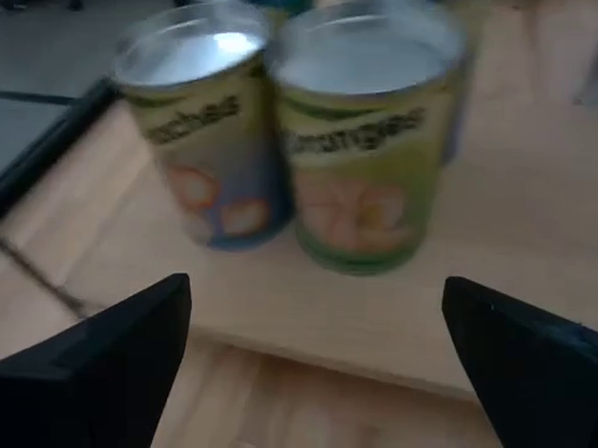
Tell me by how much point x=282, y=366 is farther from the camera than the blue-and-green can seen at x=206, y=130. [inches] A rough figure will do. Use a full sentence.
The depth gap between the blue-and-green can seen at x=206, y=130 and the farther point x=282, y=366 is 2 inches.
Please tell me the depth of the green can seen at x=368, y=138 as seen from the camera. [inches] A rough figure will do. Use a full sentence.
The distance between the lens and the green can seen at x=368, y=138 is 6 inches.
Check if point x=158, y=253 is closer to camera than point x=254, y=329. Return a boolean.
false
which of the shelf seen at x=536, y=250 and point x=421, y=176 does the camera see from farther away
Use a full sentence.
Between the shelf seen at x=536, y=250 and point x=421, y=176, the more distant from the lens is the shelf seen at x=536, y=250.
Point x=244, y=50: less than 10 inches from camera? Return a boolean.
true
Say the depth of point x=343, y=332. [inches] A rough figure will do. Tell me briefly.
The distance between the lens and point x=343, y=332 is 7 inches.
How far away does point x=234, y=92 sit from the point where this was shot, in inches? A rough figure will do. Use a full sentence.
Judging by eye, point x=234, y=92 is 6 inches from the camera.
